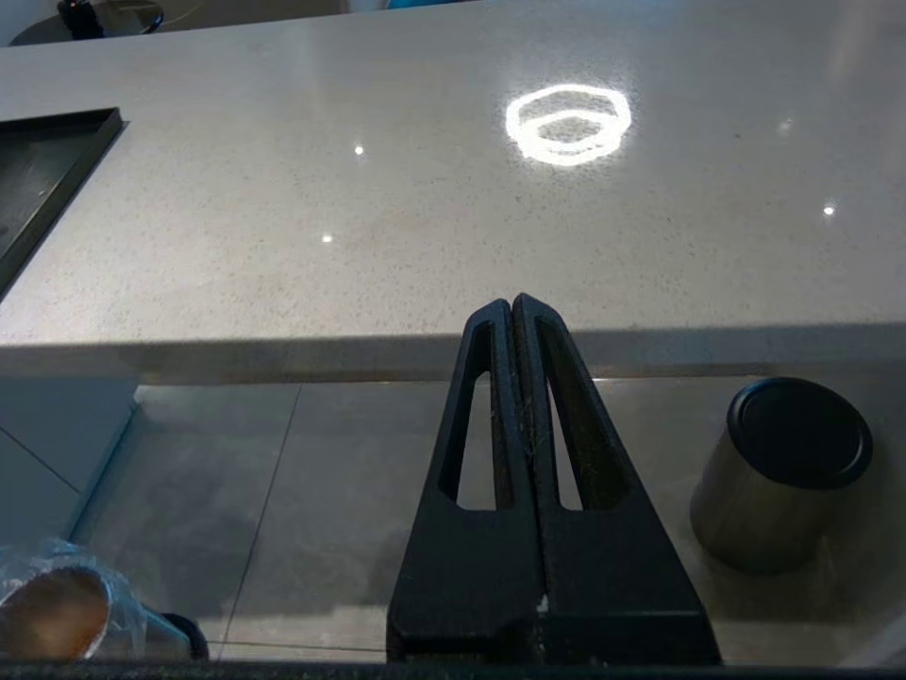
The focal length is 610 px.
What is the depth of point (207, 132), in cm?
63.5
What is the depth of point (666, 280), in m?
0.42
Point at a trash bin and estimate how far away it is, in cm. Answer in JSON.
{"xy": [795, 447], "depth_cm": 89.6}
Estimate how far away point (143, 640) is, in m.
0.90
